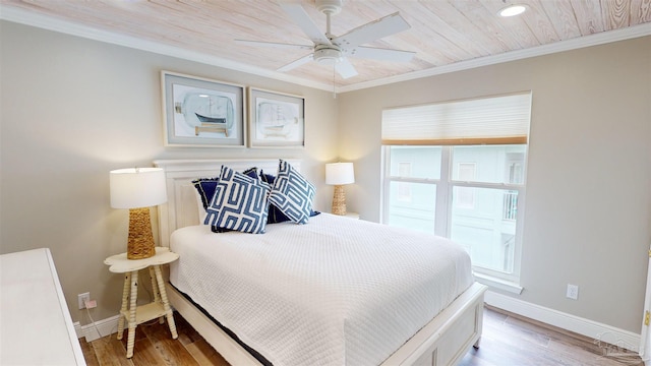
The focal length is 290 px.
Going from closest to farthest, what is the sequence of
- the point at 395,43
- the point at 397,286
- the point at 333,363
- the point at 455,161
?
the point at 333,363 < the point at 397,286 < the point at 395,43 < the point at 455,161

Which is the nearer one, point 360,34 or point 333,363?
point 333,363

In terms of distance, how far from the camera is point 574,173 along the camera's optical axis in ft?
7.83

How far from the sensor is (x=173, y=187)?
2.60m

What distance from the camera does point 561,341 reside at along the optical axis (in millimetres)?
2312

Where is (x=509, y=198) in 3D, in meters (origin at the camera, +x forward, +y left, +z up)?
(2.82, -1.76, -0.15)

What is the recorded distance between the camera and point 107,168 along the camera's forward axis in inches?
91.4

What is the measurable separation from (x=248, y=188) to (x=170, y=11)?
132cm

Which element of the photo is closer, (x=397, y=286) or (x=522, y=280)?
(x=397, y=286)

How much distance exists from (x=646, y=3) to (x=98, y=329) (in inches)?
171

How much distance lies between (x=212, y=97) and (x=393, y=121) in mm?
2045

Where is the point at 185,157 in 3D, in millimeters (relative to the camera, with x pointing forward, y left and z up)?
(2738, 1300, 241)

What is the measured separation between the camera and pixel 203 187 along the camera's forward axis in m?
2.56

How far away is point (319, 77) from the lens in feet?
11.7

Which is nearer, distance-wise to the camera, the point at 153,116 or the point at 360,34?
the point at 360,34

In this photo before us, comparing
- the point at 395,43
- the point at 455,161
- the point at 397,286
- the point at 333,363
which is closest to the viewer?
the point at 333,363

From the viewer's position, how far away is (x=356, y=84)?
150 inches

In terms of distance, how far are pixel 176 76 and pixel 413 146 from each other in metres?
2.56

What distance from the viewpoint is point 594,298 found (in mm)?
2340

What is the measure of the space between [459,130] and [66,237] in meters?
3.54

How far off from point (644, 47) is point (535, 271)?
1867 mm

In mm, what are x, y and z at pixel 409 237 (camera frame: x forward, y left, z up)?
(2201, -627, -407)

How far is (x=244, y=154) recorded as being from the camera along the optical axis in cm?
316
